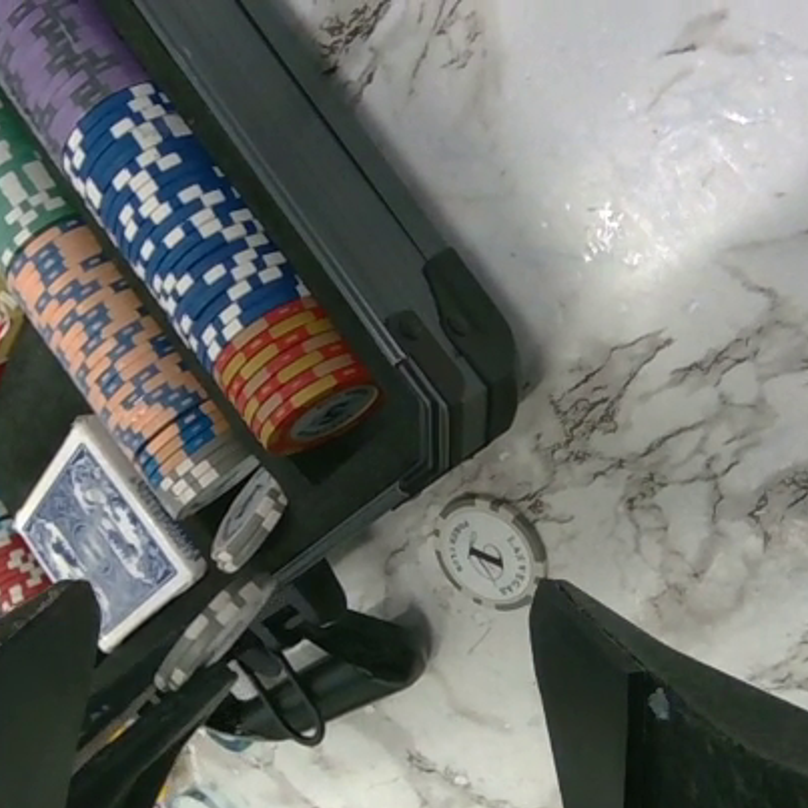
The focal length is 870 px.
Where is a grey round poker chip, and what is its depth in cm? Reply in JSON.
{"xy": [257, 510], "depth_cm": 25.0}
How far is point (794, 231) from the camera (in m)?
0.19
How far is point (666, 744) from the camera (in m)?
0.09
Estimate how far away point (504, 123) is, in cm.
22.0
